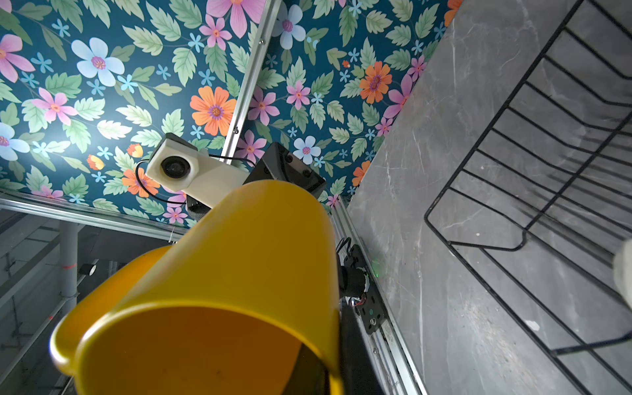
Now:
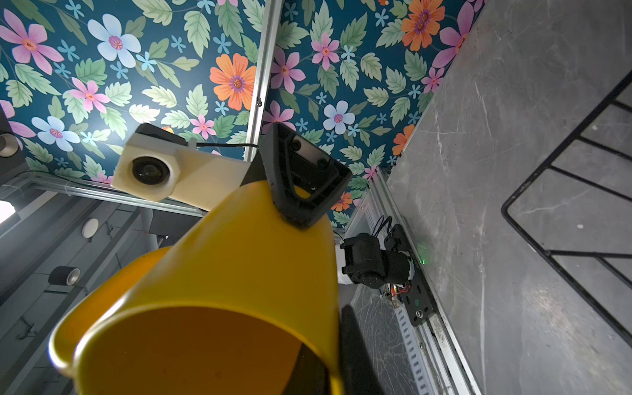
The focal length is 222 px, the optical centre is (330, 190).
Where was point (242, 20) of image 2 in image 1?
[227, 61]
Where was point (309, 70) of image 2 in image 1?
[283, 108]
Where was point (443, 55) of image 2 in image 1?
[391, 109]
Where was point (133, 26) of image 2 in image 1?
[120, 51]
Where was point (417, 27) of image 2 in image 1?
[371, 86]
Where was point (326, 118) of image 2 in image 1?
[295, 149]
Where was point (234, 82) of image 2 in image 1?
[213, 110]
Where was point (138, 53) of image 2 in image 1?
[120, 75]
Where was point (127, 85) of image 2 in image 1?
[101, 101]
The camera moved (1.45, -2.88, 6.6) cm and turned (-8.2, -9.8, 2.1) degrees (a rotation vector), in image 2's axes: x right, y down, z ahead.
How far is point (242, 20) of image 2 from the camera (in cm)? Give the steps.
Same point in image 1: (227, 61)
Lens distortion: small, but non-square pixels can throw off triangulation
Estimated depth ≈ 46.3 cm
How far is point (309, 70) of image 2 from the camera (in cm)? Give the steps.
Same point in image 1: (283, 108)
Lens distortion: small, but non-square pixels can throw off triangulation
Estimated depth ≈ 53.2 cm
